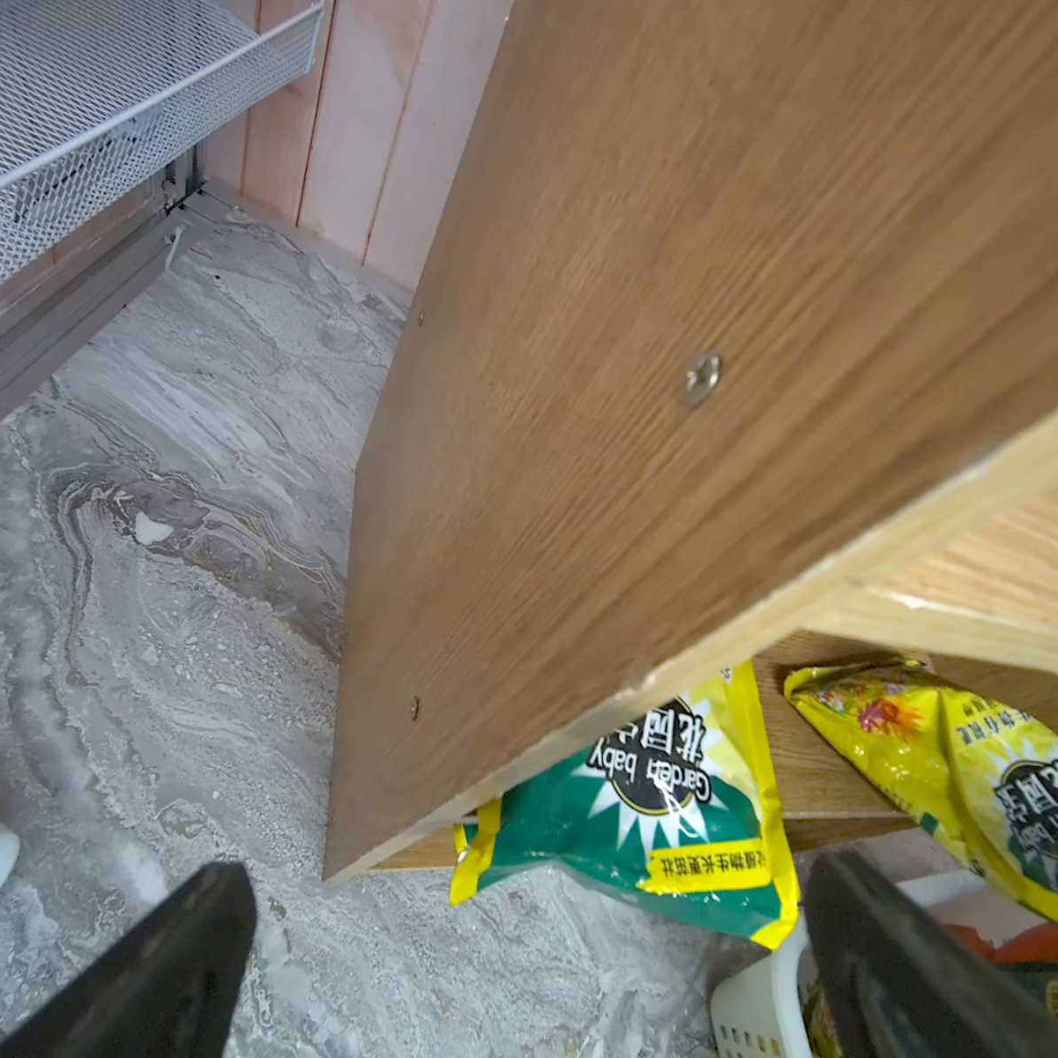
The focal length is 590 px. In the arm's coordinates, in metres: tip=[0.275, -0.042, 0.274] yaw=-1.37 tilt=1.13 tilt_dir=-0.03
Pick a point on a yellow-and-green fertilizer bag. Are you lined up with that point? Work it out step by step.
Yellow-and-green fertilizer bag: pixel (1053, 831)
Going straight down, the gripper lands at: (298, 953)
Gap right in the picture ≈ 0.233 m
Gap up in the picture ≈ 0.030 m
Picture right, in the arm's axes = (cos(yaw), sin(yaw)) = (cos(-1.37), sin(-1.37)) = (0.199, -0.980)
Picture up, in the arm's axes = (-sin(yaw), cos(yaw)) = (0.980, 0.199)
Move = gap right × picture right + gap up × picture up = 0.233 × (0.199, -0.980) + 0.030 × (0.980, 0.199) = (0.076, -0.222) m
Goal = tip + move = (0.275, -0.042) + (0.076, -0.222) = (0.351, -0.264) m
Distance to move = √(0.076² + (-0.222)²) = 0.235 m
Lined up (within 0.02 m)? 0.235 ≥ 0.02, so no
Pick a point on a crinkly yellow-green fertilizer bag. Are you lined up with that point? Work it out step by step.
Crinkly yellow-green fertilizer bag: pixel (653, 813)
Going straight down, the gripper lands at: (298, 953)
Gap right in the picture ≈ 0.074 m
Gap up in the picture ≈ 0.028 m
Picture right, in the arm's axes = (cos(yaw), sin(yaw)) = (cos(-1.37), sin(-1.37)) = (0.199, -0.980)
Picture up, in the arm's axes = (-sin(yaw), cos(yaw)) = (0.980, 0.199)
Move = gap right × picture right + gap up × picture up = 0.074 × (0.199, -0.980) + 0.028 × (0.980, 0.199) = (0.042, -0.067) m
Goal = tip + move = (0.275, -0.042) + (0.042, -0.067) = (0.317, -0.109) m
Distance to move = √(0.042² + (-0.067)²) = 0.079 m
Lined up (within 0.02 m)? 0.079 ≥ 0.02, so no
